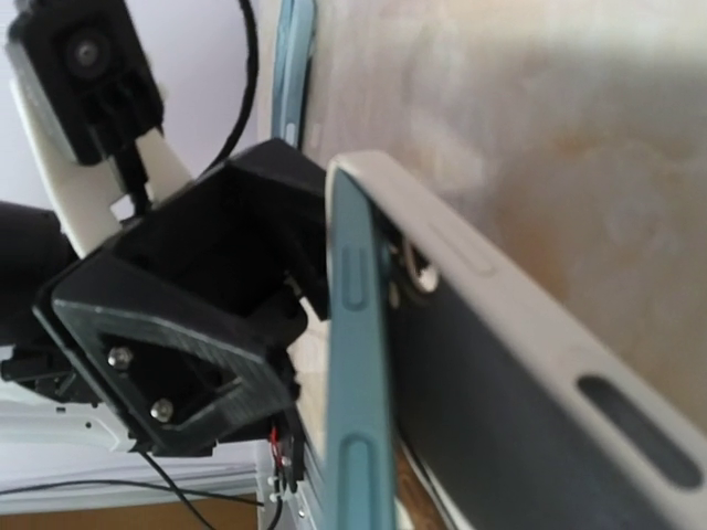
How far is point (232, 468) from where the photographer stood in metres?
0.803

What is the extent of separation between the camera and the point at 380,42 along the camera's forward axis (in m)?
0.243

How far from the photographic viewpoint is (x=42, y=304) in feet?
0.528

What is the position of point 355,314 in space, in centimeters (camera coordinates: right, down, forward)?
(0.1, 0.7, 8.3)

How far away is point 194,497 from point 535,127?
0.777 metres

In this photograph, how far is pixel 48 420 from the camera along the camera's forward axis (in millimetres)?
427

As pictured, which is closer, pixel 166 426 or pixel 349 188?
pixel 349 188

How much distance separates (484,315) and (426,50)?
14.9cm

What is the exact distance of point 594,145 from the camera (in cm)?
11.8

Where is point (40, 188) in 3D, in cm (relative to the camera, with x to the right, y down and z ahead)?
(-36.9, -9.2, 62.1)

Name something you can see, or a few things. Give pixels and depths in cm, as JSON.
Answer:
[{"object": "case wall", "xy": [519, 303], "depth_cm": 7.7}]

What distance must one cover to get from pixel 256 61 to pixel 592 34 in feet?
0.580

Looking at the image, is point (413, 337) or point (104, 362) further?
point (104, 362)

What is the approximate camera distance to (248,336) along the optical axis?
0.390 feet

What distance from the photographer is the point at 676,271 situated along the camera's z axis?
0.098m

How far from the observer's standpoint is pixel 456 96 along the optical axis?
0.179 metres

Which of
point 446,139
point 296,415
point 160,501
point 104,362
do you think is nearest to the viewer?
point 104,362

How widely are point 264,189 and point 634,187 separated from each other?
11.4cm
